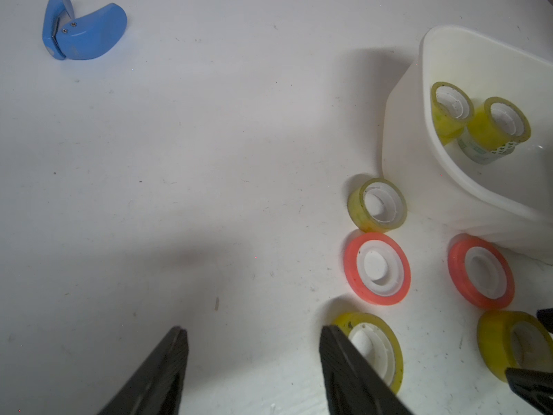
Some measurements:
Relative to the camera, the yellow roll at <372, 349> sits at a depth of 171 mm.
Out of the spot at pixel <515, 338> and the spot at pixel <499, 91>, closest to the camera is the spot at pixel <515, 338>.
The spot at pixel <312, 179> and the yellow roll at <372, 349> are 127 mm apart.
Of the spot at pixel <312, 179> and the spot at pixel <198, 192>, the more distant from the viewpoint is the spot at pixel <312, 179>.
